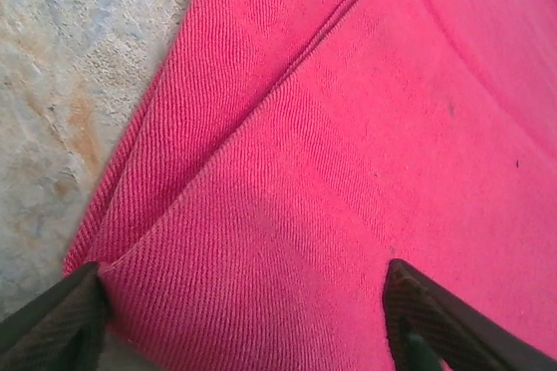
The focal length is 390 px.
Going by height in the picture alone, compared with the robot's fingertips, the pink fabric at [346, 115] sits higher.
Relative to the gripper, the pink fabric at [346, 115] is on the right.
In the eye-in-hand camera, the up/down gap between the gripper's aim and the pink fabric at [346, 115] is 0.3 inches up.
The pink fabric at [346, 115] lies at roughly 6.9 inches from the camera.
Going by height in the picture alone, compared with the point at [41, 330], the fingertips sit higher.
